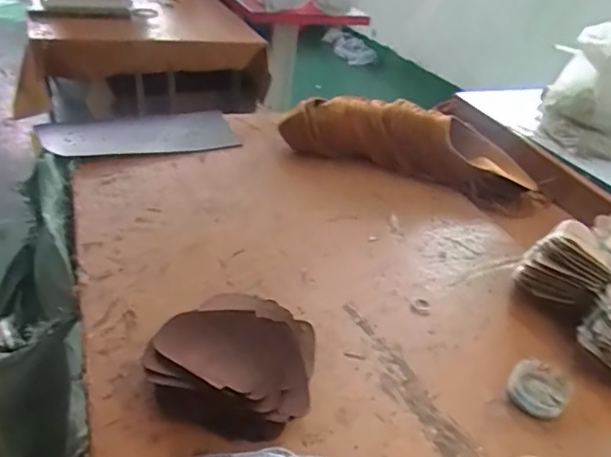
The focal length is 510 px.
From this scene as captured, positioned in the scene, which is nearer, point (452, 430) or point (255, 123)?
point (452, 430)

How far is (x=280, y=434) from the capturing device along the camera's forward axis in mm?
506

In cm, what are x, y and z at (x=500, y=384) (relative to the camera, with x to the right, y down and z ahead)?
(23.1, 18.5, 60.1)

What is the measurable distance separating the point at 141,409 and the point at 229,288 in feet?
0.665

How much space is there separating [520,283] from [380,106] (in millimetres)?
449

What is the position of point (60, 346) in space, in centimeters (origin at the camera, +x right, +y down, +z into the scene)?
(-31.7, 15.3, 65.9)

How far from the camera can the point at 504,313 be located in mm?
711

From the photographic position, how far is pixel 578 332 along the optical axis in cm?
65.1

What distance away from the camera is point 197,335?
1.748 ft

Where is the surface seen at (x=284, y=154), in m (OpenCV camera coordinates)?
(-0.042, -0.147, 1.007)

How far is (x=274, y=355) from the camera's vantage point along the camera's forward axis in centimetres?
53.2

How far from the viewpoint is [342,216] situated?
0.860m

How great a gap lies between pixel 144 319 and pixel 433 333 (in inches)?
14.39

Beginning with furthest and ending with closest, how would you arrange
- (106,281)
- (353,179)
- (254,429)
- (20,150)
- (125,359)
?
1. (20,150)
2. (353,179)
3. (106,281)
4. (125,359)
5. (254,429)

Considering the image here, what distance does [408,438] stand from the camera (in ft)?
1.729

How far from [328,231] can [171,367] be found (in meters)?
0.377

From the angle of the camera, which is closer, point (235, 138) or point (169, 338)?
point (169, 338)

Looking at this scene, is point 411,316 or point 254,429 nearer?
point 254,429

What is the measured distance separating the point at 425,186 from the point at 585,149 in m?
0.348

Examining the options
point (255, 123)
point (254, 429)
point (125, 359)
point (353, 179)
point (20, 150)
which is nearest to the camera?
point (254, 429)

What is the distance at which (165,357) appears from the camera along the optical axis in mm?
516

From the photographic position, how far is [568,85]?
1118 millimetres

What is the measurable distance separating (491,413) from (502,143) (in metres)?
0.816
